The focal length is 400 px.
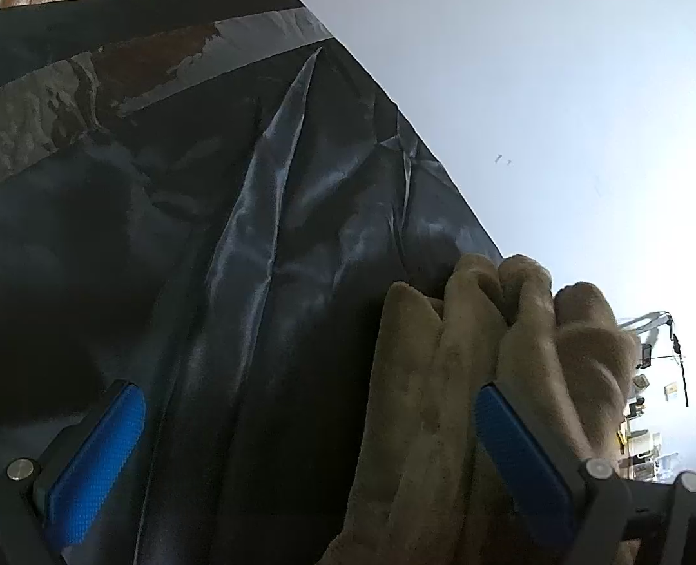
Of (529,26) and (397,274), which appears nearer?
(397,274)

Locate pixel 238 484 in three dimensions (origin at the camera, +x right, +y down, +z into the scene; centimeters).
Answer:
(-3.9, 7.6, 13.1)

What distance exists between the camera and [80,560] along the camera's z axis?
3.09 inches

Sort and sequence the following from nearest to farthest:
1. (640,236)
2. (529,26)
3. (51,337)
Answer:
(51,337)
(529,26)
(640,236)

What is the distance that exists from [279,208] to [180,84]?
91mm

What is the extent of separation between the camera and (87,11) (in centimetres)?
15.1

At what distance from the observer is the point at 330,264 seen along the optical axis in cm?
21.6

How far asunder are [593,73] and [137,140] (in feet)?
4.93

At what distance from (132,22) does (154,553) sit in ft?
0.87

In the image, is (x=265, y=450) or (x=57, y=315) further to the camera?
(x=265, y=450)

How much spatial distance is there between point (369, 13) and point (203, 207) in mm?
1400

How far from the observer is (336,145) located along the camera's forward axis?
26.9 cm

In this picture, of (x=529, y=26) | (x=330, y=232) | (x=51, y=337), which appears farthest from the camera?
(x=529, y=26)

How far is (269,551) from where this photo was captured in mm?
126

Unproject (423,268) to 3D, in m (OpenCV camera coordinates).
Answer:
(0.055, -0.010, 0.286)

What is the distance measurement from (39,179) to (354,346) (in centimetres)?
16.6

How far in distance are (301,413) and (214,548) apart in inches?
2.76

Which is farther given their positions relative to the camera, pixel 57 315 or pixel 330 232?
pixel 330 232

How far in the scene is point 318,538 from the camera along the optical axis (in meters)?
0.14

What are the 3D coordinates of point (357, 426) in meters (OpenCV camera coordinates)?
(0.006, 0.069, 0.184)

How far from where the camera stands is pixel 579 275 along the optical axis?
1.56m

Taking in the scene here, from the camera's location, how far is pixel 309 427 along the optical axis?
16.5 cm

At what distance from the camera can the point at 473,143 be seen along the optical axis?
1400mm
